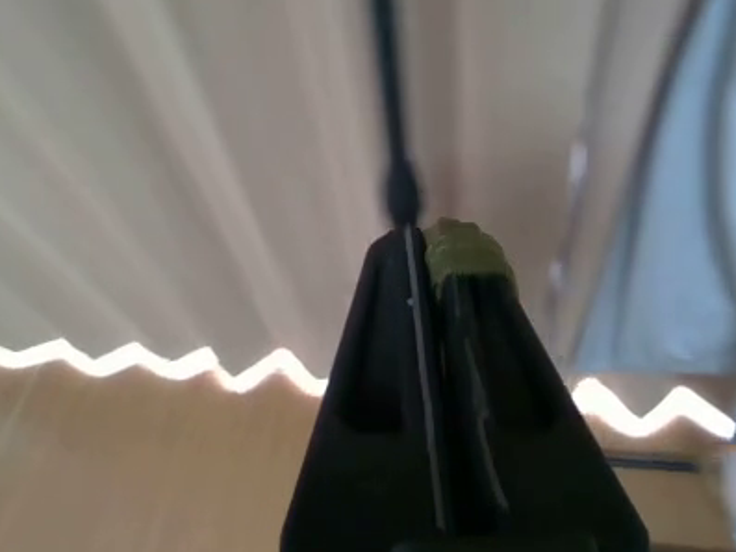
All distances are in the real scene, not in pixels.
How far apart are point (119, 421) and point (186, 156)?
2.666ft

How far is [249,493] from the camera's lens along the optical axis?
4.008 ft

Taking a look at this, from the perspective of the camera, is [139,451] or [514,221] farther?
[139,451]

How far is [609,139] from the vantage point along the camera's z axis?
598 millimetres

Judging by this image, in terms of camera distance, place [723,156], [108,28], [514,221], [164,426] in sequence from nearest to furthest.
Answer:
1. [723,156]
2. [108,28]
3. [514,221]
4. [164,426]

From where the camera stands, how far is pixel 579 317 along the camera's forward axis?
0.87 meters

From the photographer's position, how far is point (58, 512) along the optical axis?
1.27m

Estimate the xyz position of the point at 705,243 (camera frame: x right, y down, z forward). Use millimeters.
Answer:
(354, -34, 630)

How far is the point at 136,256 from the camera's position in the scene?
99.7 centimetres

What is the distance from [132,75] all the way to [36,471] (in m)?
1.03

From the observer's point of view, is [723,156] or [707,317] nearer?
[723,156]

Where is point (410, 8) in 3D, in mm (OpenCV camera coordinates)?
(39, -251, 564)

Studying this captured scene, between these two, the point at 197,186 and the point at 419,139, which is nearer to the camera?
the point at 419,139

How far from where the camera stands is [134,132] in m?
0.76

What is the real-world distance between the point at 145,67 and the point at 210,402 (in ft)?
2.85

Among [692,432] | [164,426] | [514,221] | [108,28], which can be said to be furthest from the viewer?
[164,426]

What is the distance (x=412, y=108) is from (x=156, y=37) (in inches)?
10.49

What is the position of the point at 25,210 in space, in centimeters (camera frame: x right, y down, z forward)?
(-51.7, -9.9, 91.5)

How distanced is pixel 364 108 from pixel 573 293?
401 millimetres

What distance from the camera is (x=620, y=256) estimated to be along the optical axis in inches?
29.09

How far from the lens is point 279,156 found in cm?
74.1

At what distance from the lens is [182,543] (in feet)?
3.90

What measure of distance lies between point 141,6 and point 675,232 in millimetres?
585
